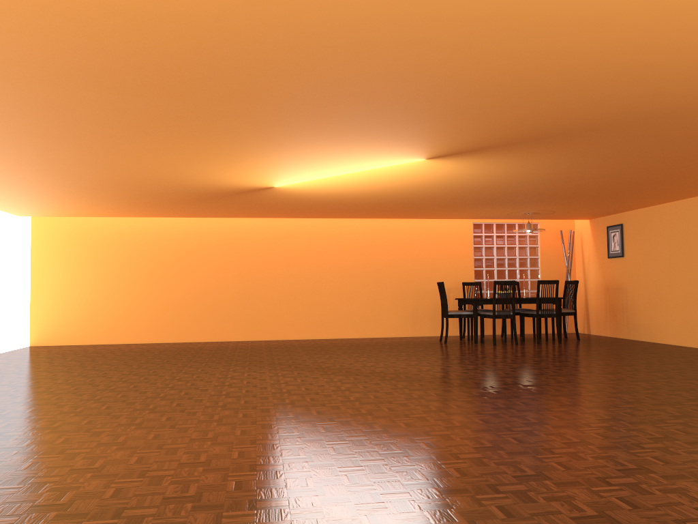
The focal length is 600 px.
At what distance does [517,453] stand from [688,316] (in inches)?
215

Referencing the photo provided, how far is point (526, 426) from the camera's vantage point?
10.1 ft

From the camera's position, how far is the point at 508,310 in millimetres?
8404

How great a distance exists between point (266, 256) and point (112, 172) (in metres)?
3.80

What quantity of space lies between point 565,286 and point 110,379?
607 cm

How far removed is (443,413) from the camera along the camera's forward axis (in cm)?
343

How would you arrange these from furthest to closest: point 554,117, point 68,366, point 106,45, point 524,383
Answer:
point 68,366 → point 524,383 → point 554,117 → point 106,45

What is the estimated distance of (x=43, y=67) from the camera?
271 centimetres

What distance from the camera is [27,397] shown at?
413 centimetres

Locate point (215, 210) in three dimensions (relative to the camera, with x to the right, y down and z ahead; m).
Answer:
(-1.66, -0.64, 7.51)

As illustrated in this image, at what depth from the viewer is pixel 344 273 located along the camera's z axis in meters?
8.90

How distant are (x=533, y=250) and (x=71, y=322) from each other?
22.4ft

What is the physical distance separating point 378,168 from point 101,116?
2.29 metres

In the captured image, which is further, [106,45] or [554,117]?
[554,117]

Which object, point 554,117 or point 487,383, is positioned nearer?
point 554,117

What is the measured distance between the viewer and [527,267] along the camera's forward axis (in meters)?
9.35

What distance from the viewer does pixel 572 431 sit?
2.95 meters

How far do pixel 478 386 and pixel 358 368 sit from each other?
1405 millimetres

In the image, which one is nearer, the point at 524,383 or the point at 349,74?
the point at 349,74

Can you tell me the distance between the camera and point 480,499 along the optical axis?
2015 millimetres

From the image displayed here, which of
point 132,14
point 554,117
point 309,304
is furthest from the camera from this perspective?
point 309,304

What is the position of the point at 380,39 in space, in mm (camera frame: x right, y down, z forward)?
(128, -900, 2444)

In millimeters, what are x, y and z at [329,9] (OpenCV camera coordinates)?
(-70, -909, 2182)
